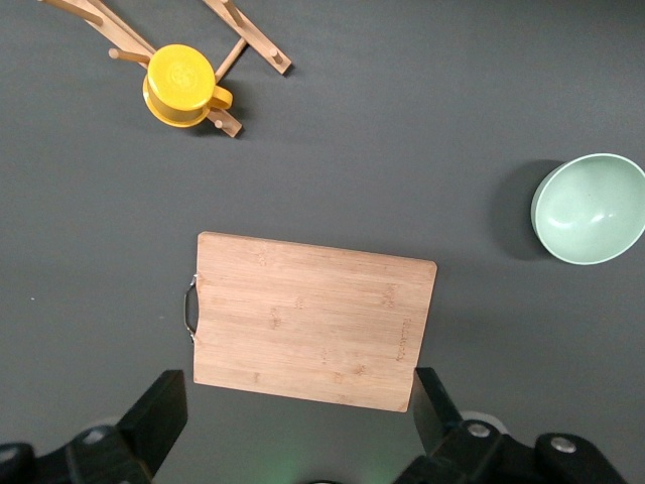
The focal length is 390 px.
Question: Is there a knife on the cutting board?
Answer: No, the cutting board is empty.

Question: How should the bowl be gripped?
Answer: Gently, by its rim

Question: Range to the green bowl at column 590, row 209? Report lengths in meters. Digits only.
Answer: 0.508

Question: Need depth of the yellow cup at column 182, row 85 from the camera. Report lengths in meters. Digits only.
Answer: 0.401

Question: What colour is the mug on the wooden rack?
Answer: Yellow

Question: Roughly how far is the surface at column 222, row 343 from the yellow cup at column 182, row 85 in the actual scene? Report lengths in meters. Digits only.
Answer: 0.360

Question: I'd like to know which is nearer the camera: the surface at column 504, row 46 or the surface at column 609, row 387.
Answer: surface at column 504, row 46

